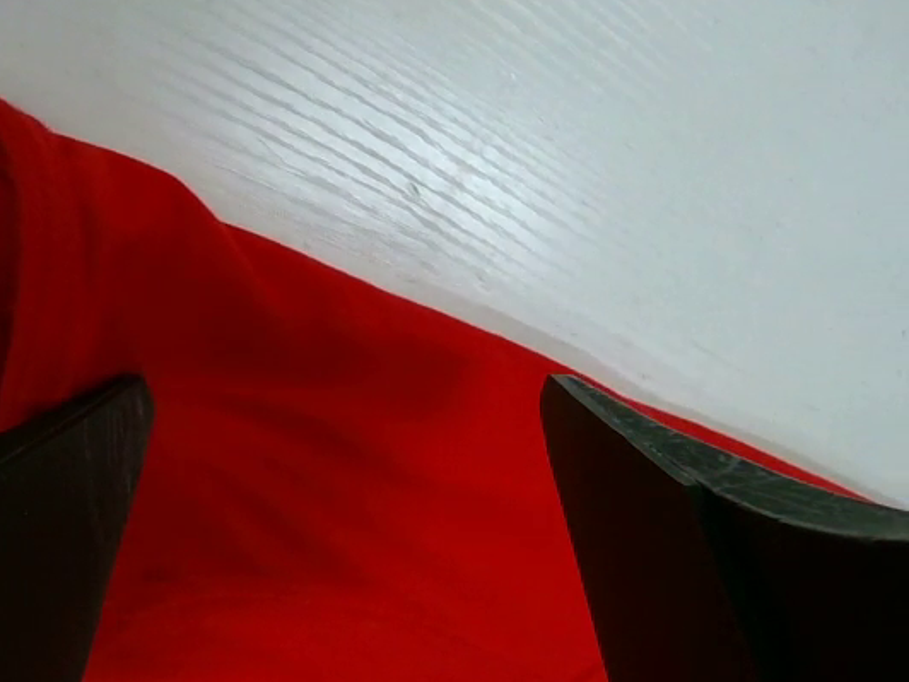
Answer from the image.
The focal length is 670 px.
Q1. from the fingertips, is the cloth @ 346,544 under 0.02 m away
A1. no

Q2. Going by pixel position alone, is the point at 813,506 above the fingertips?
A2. no

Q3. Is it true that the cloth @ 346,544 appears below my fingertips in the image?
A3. yes

